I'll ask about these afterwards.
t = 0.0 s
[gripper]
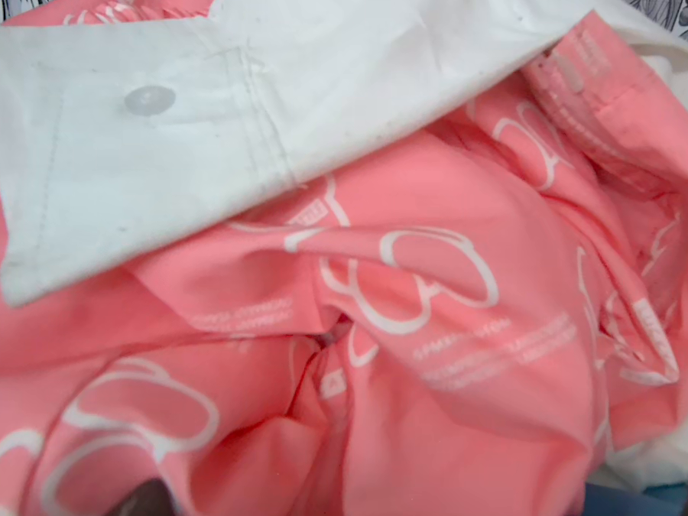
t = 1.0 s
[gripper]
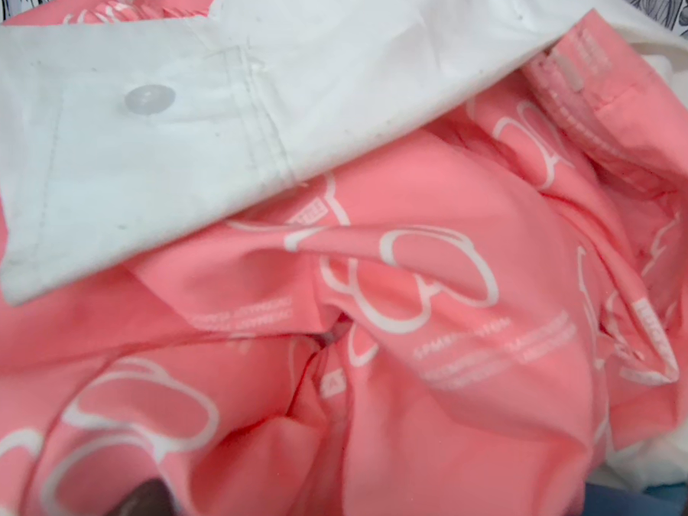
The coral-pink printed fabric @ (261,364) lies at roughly 12.1 centimetres from the camera.
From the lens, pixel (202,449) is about 10.1 centimetres away.
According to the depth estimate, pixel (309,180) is 11.2 centimetres from the camera.
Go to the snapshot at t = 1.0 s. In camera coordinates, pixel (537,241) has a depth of 10.8 centimetres.
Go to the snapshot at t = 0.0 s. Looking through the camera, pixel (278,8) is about 15.9 centimetres away.
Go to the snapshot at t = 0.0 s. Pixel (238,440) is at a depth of 11.6 centimetres.
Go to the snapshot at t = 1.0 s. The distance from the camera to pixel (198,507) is 9.8 centimetres.
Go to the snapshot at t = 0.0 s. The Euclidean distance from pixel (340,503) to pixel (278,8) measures 13.0 centimetres.
